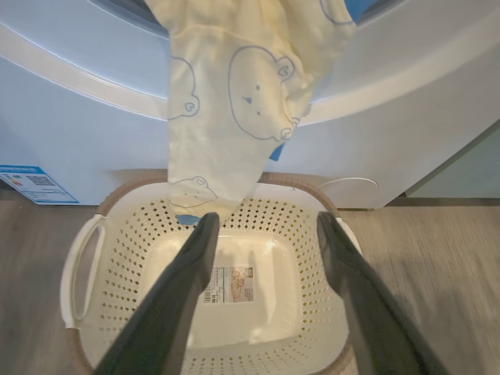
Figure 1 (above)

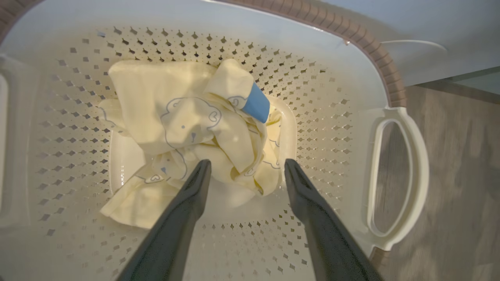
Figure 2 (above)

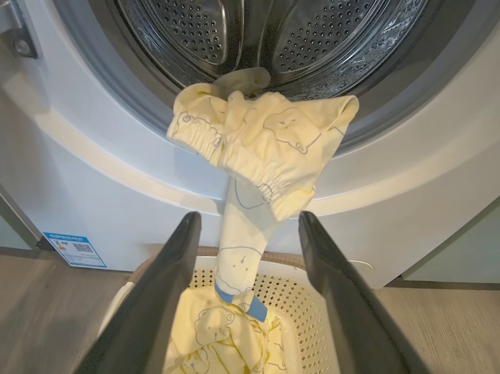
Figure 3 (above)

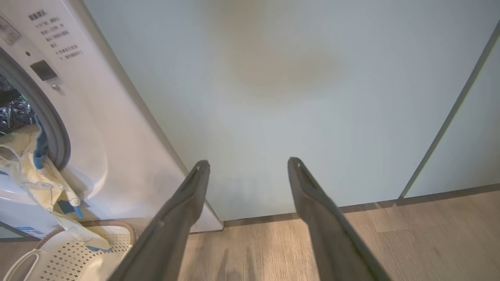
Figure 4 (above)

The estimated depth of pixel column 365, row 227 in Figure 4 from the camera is 19.1 inches.
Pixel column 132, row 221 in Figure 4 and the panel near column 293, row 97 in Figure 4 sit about 18.7 inches from each other.
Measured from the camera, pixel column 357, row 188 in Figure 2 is 6.2 inches away.
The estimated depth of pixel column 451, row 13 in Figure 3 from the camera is 7.4 inches.
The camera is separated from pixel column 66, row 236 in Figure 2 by 6.9 inches.
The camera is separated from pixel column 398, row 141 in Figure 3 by 10.2 inches.
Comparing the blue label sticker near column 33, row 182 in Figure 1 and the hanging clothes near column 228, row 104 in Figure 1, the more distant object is the blue label sticker.
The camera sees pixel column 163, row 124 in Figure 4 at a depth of 10.2 inches.
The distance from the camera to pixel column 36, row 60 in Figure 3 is 8.3 inches.
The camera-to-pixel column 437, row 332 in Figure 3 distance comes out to 19.4 inches.
